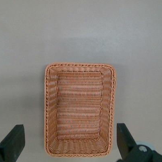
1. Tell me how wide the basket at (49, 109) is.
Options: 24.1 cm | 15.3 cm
24.1 cm
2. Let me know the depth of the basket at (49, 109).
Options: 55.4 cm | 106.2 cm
55.4 cm
